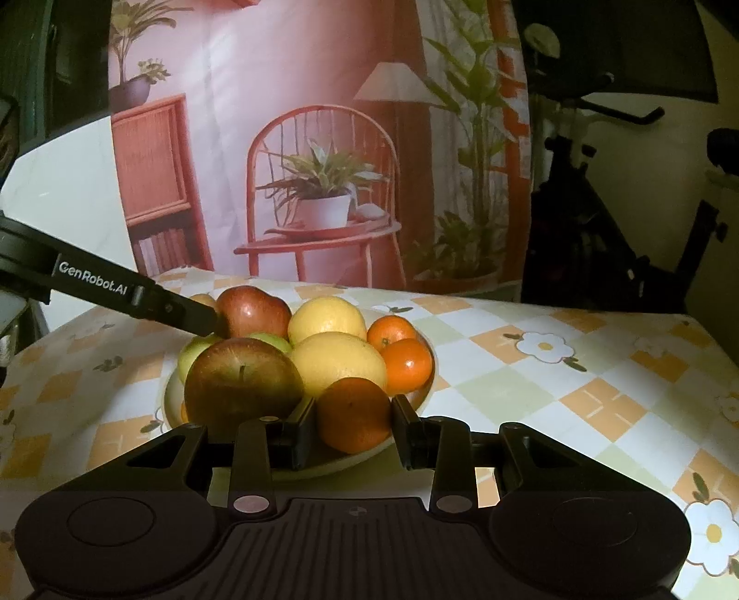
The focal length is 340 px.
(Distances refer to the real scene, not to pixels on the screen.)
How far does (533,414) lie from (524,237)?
1085mm

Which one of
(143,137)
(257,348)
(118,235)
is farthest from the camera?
(118,235)

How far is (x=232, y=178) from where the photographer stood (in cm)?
77.5

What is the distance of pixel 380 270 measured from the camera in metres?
1.00

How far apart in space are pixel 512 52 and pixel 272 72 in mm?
794

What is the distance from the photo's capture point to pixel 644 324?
11.39 inches

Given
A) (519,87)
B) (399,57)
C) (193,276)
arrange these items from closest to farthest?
(193,276)
(399,57)
(519,87)

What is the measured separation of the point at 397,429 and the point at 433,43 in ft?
3.55

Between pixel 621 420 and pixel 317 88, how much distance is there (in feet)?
2.99

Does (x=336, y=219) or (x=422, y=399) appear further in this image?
(x=336, y=219)

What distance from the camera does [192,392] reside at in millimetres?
154

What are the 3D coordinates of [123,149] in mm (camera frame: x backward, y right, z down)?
(-641, -580, -436)

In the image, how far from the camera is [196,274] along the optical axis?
574mm

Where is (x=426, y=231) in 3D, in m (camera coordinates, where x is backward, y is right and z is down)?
(-0.999, 0.217, -0.277)

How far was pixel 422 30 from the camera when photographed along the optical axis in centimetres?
71.6

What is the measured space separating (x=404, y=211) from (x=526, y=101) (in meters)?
0.62

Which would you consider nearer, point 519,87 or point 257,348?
point 257,348

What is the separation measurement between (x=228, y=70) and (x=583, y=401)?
3.096 ft

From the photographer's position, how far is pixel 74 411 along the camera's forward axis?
9.24 inches

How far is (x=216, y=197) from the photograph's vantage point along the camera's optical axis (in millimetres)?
782

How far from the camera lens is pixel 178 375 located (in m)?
0.24

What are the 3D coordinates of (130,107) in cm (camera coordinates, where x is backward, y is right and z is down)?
(-60.0, -55.8, -53.9)

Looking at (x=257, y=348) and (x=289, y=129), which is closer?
(x=257, y=348)
